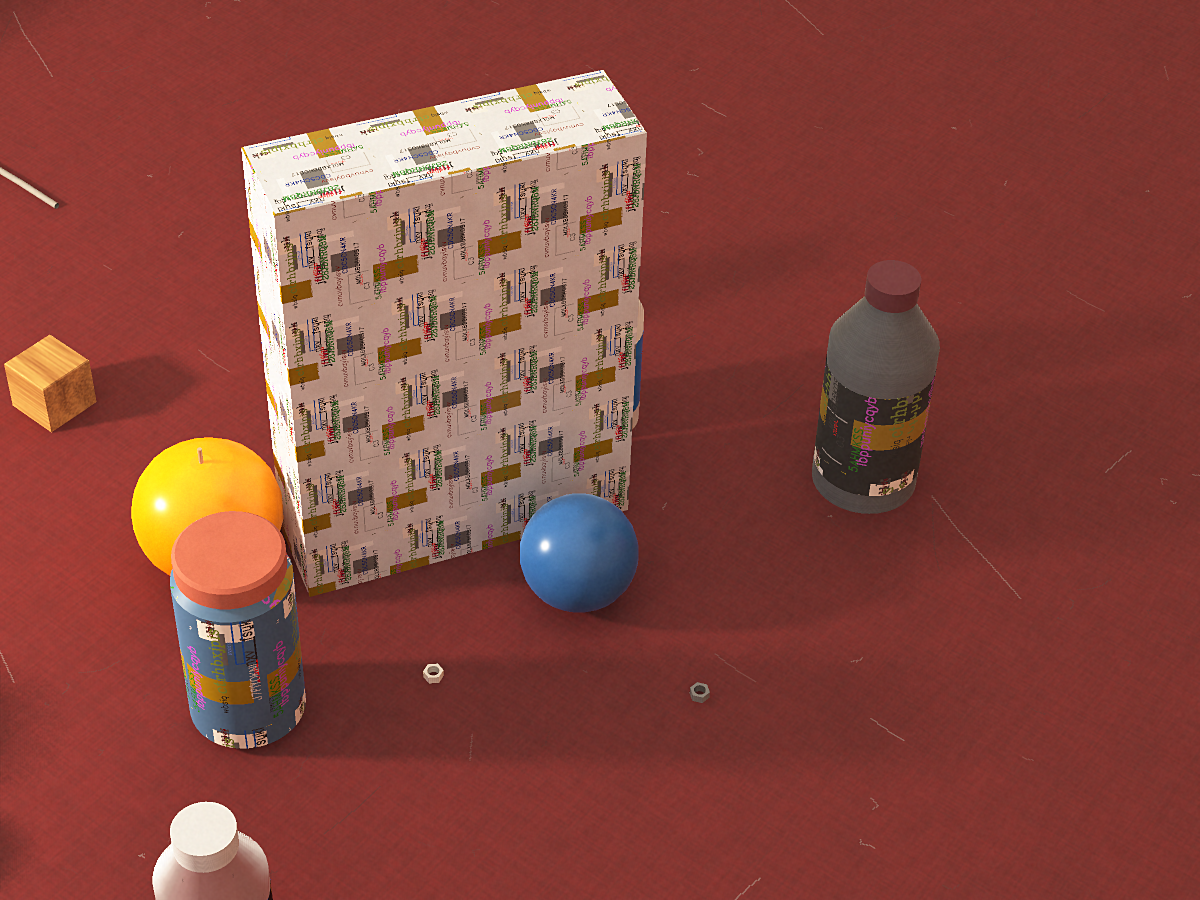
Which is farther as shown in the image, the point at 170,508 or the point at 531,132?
the point at 170,508

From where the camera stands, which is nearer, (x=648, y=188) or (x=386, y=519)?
(x=386, y=519)

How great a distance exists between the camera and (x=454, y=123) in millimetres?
1156

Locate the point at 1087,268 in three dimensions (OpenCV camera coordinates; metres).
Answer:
(0.324, -0.121, 1.520)

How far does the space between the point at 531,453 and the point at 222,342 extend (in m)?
0.27

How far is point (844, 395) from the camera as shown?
1299 mm

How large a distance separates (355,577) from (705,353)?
0.29m

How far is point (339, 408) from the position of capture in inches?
47.39

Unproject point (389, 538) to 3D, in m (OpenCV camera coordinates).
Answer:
(-0.118, 0.050, 1.286)

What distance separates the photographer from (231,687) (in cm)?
117.4

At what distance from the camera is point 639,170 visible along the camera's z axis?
117.2cm

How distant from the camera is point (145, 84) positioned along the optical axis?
1639 millimetres

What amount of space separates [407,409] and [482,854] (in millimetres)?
238

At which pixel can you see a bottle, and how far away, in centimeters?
(876,395), 128.7 centimeters

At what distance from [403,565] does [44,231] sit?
0.40 metres

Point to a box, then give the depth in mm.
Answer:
(447, 321), 1191 mm

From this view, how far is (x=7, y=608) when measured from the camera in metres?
1.28

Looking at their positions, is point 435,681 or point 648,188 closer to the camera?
point 435,681

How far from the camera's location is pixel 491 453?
4.172 feet
